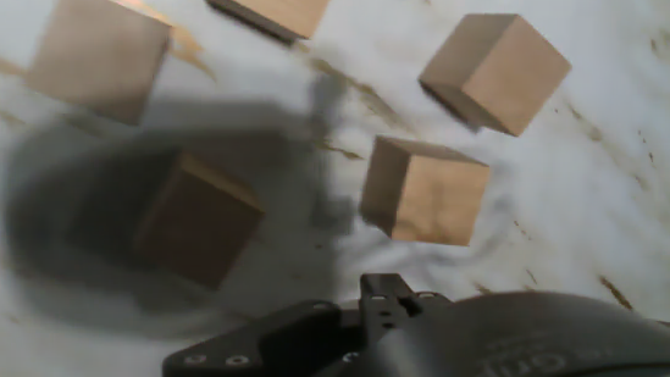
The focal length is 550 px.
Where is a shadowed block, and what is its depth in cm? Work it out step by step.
Position in the image: (99, 57)
Edge pixels: (80, 104), (121, 5)
Size in the image = √((121 - 80)² + (104 - 5)²) = 107 px
Actual size ≈ 5.6 cm
Distance = focal length · actual size / size in the image = 550 · 5.6 / 107 = 28.8 cm
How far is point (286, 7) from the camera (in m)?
0.312
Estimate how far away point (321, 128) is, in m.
0.396
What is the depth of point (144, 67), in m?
0.297
